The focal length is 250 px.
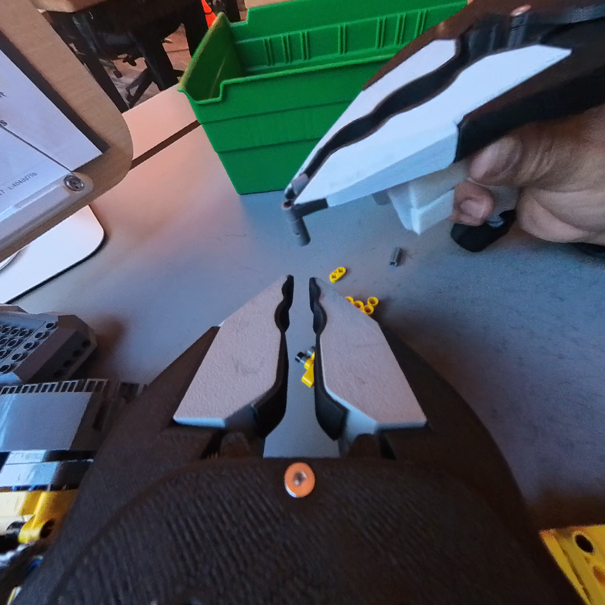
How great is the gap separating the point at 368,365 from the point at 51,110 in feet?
0.96

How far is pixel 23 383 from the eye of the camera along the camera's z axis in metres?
0.15

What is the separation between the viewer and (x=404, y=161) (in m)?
0.10

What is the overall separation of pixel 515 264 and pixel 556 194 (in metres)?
0.08

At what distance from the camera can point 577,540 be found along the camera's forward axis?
0.10m

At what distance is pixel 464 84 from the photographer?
9.3cm

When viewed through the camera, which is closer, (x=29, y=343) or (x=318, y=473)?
(x=318, y=473)

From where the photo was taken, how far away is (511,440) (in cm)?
14.1

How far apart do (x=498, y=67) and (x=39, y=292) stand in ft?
1.19

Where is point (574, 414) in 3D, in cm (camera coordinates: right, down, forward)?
(15.4, 6.4, 14.4)

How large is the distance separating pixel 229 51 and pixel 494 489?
44.1 centimetres

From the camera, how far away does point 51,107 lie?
193 millimetres

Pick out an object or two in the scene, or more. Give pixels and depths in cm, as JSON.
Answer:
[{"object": "yellow link", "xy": [337, 274], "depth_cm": 20.9}, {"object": "green bin", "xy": [278, 108], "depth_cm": 20.6}, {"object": "wooden document stand", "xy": [49, 249], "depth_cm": 26.8}, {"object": "grey table", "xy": [183, 249], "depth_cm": 25.1}, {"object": "short dark pin", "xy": [395, 256], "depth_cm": 20.8}]

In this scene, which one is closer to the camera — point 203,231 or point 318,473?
point 318,473

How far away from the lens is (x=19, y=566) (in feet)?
0.27

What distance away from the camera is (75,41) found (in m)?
1.26

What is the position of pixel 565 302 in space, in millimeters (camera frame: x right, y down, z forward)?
(185, 0, 178)

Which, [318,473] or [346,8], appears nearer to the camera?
[318,473]
